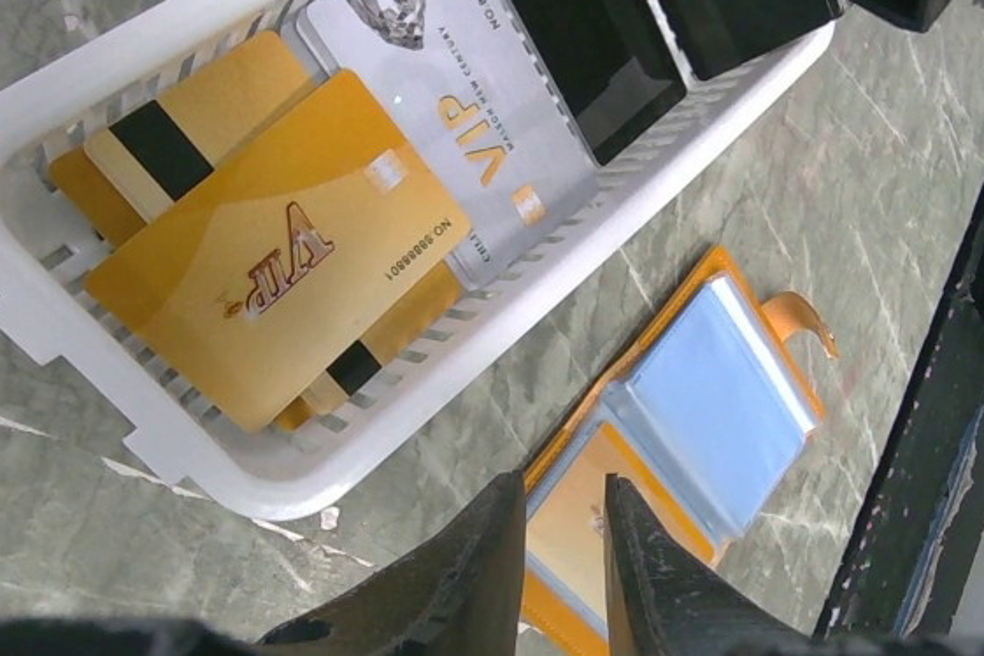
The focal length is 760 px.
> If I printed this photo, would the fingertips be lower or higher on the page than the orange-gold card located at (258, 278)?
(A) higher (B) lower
(B)
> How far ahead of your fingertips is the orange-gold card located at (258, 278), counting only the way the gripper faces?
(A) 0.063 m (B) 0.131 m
(A)
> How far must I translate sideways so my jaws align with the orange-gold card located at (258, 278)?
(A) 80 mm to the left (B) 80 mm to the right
(A)
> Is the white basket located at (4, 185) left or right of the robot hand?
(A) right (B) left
(B)
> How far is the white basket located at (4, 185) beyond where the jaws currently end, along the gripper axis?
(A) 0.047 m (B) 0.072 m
(A)
